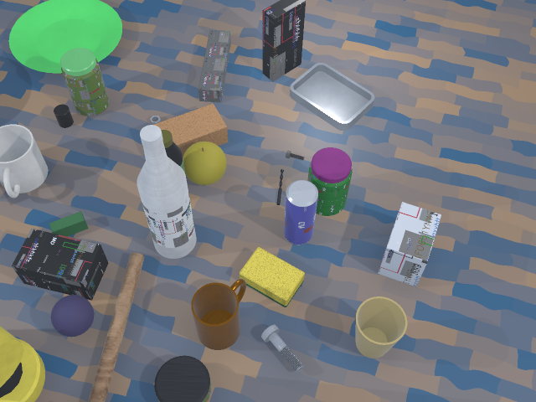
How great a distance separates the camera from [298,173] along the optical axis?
47.68 inches

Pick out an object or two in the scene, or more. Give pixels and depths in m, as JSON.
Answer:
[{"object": "bottle", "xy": [165, 198], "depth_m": 0.950}, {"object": "mug", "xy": [22, 168], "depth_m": 1.127}]

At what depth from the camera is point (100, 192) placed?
1.183m

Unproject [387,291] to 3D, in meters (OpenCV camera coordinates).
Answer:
(0.205, 0.156, 1.076)

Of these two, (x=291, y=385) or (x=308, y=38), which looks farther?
(x=308, y=38)

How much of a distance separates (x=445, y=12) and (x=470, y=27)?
70 millimetres

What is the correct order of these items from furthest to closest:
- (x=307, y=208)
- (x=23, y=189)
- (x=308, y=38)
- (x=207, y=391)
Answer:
(x=308, y=38) > (x=23, y=189) > (x=307, y=208) > (x=207, y=391)

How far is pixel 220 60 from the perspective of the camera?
1.324 meters

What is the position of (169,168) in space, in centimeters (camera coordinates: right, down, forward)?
(-14.6, -4.8, 93.3)

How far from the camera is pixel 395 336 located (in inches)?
38.67

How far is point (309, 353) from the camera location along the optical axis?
1.015 metres

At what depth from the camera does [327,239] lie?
3.711 ft

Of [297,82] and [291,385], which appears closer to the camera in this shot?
[291,385]

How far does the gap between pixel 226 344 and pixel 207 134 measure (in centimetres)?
41.1

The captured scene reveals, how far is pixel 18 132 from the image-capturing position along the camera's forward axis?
3.823 ft

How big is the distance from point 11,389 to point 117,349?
163mm

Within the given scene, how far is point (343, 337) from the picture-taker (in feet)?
3.379

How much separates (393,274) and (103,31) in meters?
0.845
